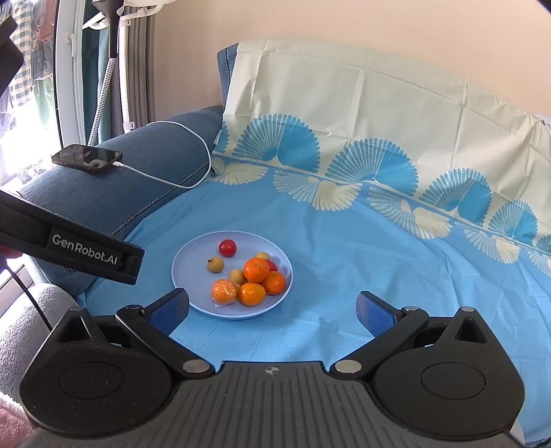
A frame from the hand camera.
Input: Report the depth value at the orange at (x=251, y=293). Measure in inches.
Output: 14.4
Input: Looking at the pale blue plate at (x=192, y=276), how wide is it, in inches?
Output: 7.6
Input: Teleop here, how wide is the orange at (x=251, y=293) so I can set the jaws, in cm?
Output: 4.0
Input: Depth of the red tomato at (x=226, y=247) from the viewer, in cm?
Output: 44.9
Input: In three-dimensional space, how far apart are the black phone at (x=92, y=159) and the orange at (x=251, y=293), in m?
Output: 0.374
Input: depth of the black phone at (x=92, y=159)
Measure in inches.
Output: 14.9
